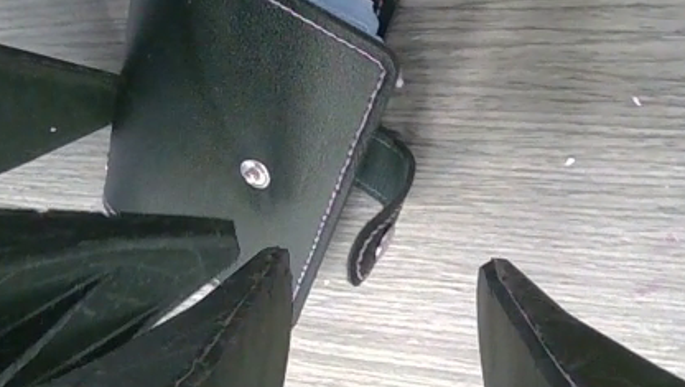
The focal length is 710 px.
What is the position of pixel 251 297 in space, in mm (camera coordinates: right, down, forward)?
(-15, 17, 117)

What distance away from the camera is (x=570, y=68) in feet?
0.561

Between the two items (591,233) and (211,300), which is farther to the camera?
(591,233)

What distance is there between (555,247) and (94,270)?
4.71 inches

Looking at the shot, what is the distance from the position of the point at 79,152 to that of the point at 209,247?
10.0cm

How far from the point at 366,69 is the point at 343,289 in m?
0.094

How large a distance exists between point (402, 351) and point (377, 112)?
101 millimetres

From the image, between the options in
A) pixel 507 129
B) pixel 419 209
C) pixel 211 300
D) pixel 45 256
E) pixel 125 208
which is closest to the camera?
pixel 211 300

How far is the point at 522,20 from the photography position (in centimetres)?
17.0

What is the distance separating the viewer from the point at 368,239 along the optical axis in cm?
20.8

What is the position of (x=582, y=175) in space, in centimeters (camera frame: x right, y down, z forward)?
(6.3, -0.5, 18.3)

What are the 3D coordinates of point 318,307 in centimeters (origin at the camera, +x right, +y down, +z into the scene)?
(-0.8, 3.9, 24.6)

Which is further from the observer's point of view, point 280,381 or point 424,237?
point 424,237

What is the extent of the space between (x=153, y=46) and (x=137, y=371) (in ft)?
0.421

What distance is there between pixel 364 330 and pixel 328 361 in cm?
2.4

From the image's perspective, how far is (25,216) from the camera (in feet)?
0.485

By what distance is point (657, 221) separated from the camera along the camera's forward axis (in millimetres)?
180

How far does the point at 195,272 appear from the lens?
7.22 inches

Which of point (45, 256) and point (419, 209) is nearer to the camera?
point (45, 256)

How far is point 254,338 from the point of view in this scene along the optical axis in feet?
0.356

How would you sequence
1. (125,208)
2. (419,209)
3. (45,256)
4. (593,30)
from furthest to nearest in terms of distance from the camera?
1. (125,208)
2. (419,209)
3. (593,30)
4. (45,256)

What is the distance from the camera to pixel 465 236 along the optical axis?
0.207 m

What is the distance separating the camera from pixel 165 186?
22.0 cm
